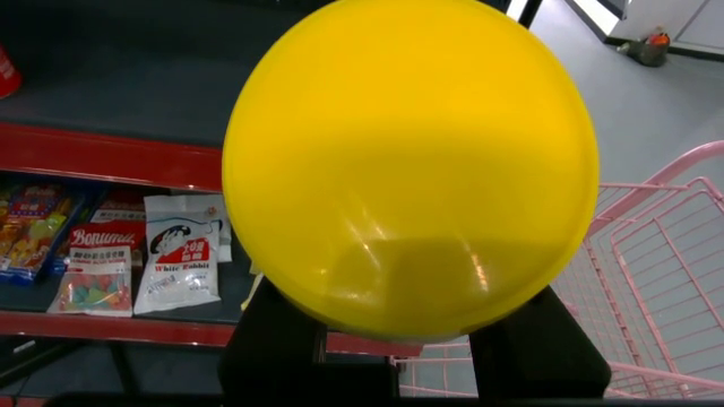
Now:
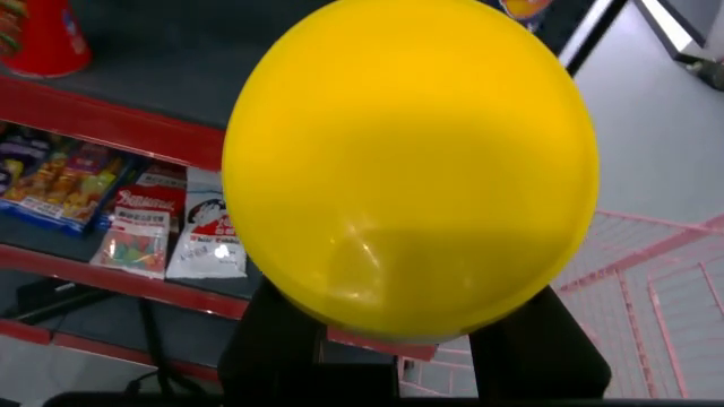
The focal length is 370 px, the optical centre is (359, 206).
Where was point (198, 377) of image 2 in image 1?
out of view
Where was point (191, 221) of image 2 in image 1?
[155, 251]
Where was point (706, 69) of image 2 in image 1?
[633, 48]
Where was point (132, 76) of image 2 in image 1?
[64, 98]
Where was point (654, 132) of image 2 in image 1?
[598, 111]
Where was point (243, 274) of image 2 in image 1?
[216, 297]
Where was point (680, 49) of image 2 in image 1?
[608, 33]
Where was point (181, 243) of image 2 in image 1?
[146, 276]
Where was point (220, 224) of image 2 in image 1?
[185, 250]
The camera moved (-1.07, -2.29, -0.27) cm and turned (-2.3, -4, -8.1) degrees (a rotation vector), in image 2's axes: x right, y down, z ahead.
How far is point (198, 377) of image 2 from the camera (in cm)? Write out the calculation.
In image 1: out of view, so can't triangulate
Depth ≈ 97.9 cm
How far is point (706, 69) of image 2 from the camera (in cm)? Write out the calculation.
In image 1: (633, 48)
Lens distortion: small
Without the rotation = (633, 48) rotated by (2.3, 4, 8.1) degrees = (703, 66)
Shift in x = 703 − 706 = -3 px, too small to triangulate
Depth ≈ 261.6 cm
